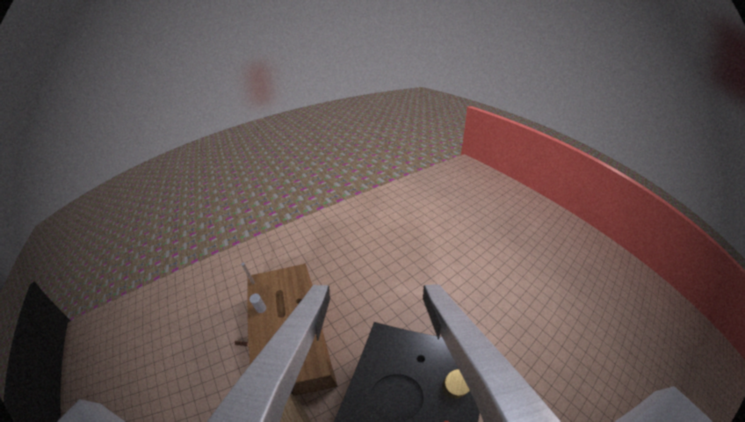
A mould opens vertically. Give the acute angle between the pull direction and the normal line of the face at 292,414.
1 deg
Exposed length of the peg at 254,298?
2 centimeters
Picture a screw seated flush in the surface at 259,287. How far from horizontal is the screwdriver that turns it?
90 deg
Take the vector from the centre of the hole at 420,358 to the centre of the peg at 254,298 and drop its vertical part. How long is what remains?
18 centimeters
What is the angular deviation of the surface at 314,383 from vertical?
0 deg
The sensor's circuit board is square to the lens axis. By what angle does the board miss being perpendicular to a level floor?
37 deg
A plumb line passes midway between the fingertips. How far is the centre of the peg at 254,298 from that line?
14 centimeters
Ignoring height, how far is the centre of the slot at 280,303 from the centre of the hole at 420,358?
16 centimeters
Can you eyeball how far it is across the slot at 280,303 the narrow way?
1 centimeter
